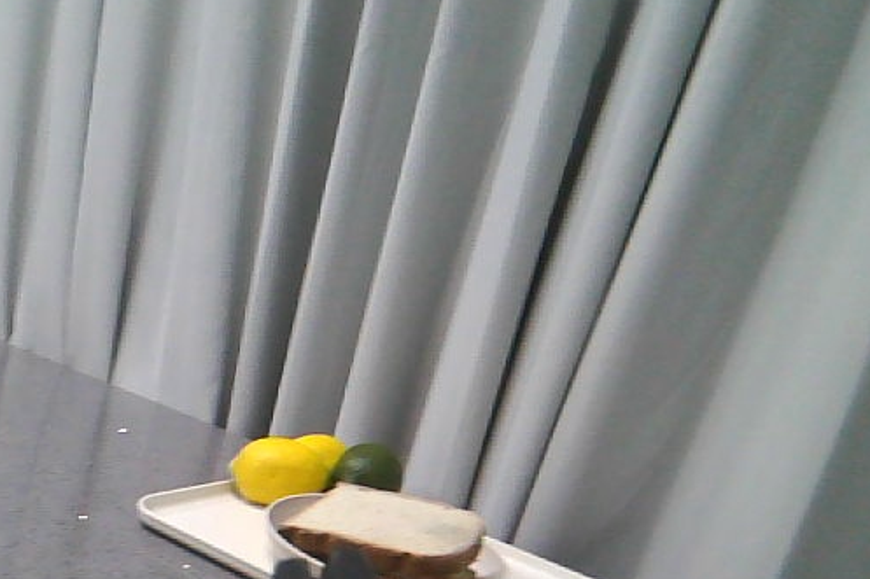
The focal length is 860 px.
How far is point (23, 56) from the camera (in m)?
1.21
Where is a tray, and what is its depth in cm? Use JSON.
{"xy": [214, 522], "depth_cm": 71.6}
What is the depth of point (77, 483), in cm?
74.9
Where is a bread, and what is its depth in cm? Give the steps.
Pixel: (419, 543)
Edges: (293, 516), (476, 555)
Size in pixels = √((476 - 293)² + (555 - 516)²) = 187 px
Physical size ≈ 13.8 cm
Depth = focal length · physical size / size in pixels = 860 · 13.8 / 187 = 63.5 cm
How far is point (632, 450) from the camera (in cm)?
81.6
